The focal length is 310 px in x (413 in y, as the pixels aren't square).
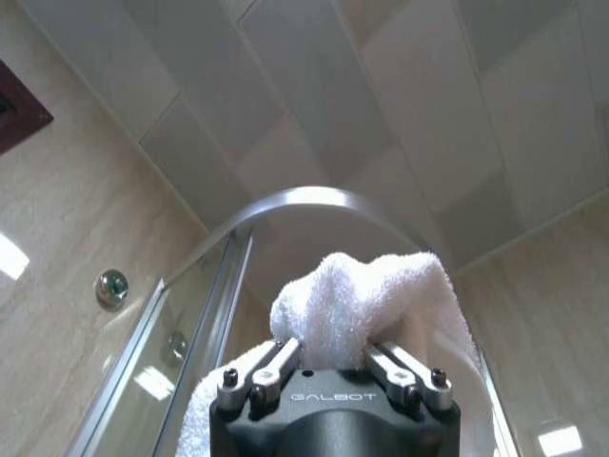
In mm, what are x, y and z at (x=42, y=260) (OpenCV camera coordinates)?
(-737, 62, 843)

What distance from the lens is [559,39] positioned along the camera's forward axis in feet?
3.349

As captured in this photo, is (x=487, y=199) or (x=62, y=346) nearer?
(x=62, y=346)

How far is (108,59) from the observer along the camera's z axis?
111.5cm

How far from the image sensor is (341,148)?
121.1 cm

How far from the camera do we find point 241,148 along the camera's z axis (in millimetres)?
1228

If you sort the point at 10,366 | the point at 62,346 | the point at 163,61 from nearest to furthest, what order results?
the point at 10,366
the point at 62,346
the point at 163,61

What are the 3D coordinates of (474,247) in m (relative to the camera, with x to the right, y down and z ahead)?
(0.726, 0.055, 1.384)

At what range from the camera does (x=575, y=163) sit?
1.197 metres

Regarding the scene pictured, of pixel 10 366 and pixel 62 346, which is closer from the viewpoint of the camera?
pixel 10 366

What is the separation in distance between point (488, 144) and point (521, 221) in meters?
0.335

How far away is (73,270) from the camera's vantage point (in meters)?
0.899

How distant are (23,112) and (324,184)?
99.9cm

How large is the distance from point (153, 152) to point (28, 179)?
0.433 m

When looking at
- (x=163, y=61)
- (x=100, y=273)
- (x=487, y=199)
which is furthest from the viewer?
(x=487, y=199)

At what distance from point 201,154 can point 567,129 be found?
138.6 centimetres

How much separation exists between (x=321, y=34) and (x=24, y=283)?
1.004 metres

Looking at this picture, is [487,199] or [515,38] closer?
[515,38]

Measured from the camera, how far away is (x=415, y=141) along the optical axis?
118.5 centimetres

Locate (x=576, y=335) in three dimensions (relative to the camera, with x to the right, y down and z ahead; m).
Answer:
(0.897, 0.268, 1.056)

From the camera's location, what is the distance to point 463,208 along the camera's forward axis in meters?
1.304

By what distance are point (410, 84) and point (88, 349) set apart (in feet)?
3.888

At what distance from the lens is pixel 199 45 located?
3.529ft
